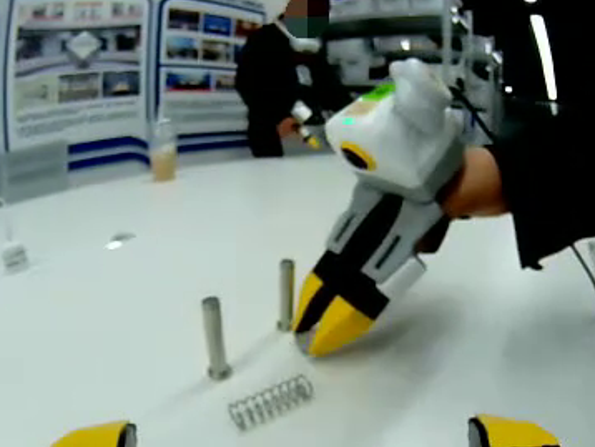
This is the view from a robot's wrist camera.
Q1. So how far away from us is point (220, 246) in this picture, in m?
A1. About 0.457 m

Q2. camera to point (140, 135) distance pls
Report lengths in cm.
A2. About 216.8 cm

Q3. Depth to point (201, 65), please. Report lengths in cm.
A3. About 238.0 cm

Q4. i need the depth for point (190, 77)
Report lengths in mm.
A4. About 2333 mm

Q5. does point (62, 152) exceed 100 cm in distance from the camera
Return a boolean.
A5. True

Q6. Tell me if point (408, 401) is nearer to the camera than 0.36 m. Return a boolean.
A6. True

